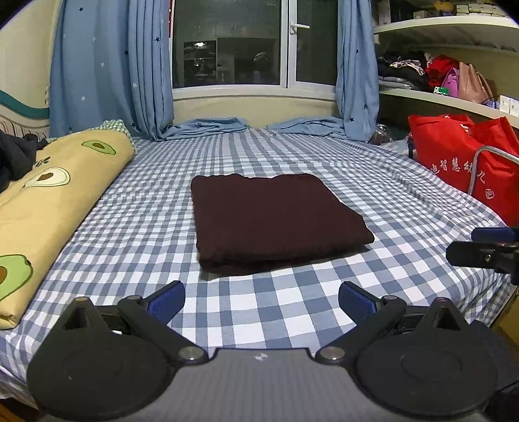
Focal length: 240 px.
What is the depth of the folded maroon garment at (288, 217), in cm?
43.8
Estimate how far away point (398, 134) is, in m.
1.329
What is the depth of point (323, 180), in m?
0.716
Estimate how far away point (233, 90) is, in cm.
143.4
